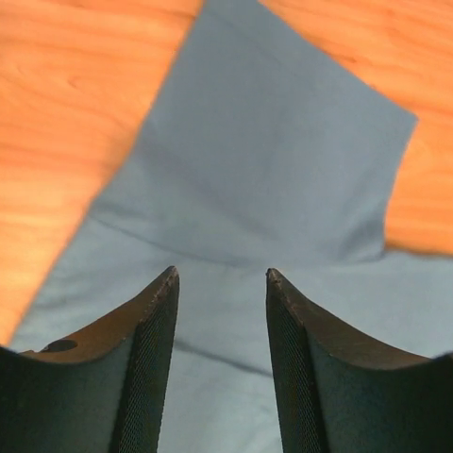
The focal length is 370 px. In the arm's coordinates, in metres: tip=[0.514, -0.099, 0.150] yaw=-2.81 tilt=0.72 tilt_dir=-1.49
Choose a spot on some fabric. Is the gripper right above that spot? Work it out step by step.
Fabric: pixel (260, 167)
Where the gripper would land: (185, 226)
Error right in the image ≈ 0.057 m
Error up in the image ≈ 0.044 m
Image right, in the arm's axes = (cos(yaw), sin(yaw)) = (cos(-2.81), sin(-2.81)) = (-0.946, -0.326)
Image up, in the arm's axes = (-sin(yaw), cos(yaw)) = (0.326, -0.946)
Move = error right × image right + error up × image up = 0.057 × (-0.946, -0.326) + 0.044 × (0.326, -0.946) = (-0.040, -0.060) m
Target = tip + move = (0.514, -0.099) + (-0.040, -0.060) = (0.474, -0.159) m
Distance to move = √((-0.040)² + (-0.060)²) = 0.072 m
Lined up (within 0.02 m)? 0.072 ≥ 0.02, so no
